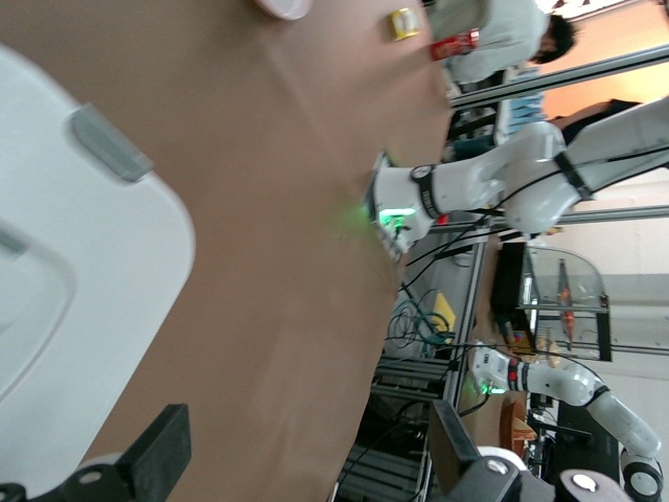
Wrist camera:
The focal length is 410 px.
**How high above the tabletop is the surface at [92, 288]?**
Around 155 millimeters.

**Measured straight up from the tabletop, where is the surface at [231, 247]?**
Around 0 millimeters.

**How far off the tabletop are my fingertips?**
Around 372 millimeters.

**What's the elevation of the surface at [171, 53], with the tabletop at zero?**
Around 0 millimeters.

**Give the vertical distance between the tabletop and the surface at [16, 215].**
Around 155 millimeters.

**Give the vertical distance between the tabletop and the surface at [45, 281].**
Around 154 millimeters.

